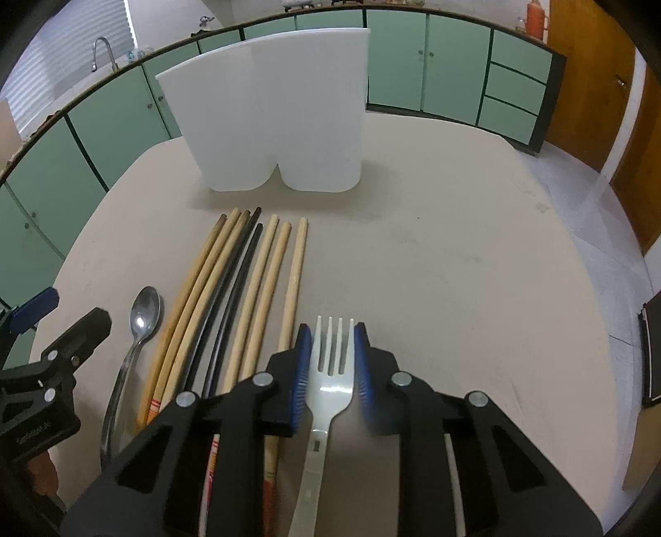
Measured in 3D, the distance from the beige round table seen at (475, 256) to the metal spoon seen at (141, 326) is 23.2 cm.
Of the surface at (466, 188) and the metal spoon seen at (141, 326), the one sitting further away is the surface at (466, 188).
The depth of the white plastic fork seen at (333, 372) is 11.6 cm.
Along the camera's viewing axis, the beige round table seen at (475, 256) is 15.0 cm out.
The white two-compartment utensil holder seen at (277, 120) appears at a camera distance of 14.7 cm.
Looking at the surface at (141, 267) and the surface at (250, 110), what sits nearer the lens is the surface at (250, 110).
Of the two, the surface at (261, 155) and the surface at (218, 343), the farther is the surface at (261, 155).
